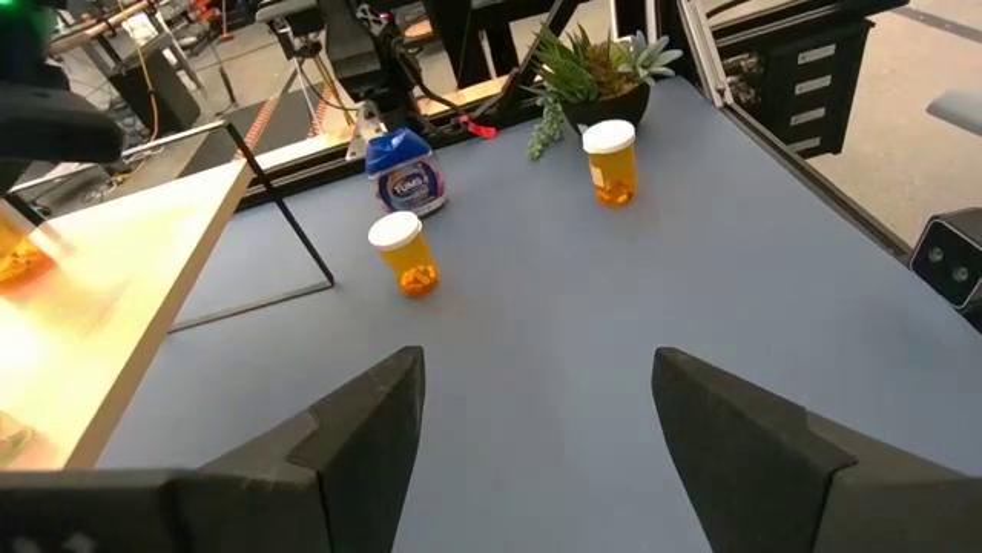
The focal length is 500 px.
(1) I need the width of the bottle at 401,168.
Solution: 6.4 cm
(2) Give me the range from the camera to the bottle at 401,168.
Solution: 50.4 cm
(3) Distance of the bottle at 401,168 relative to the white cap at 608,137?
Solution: 20.7 cm
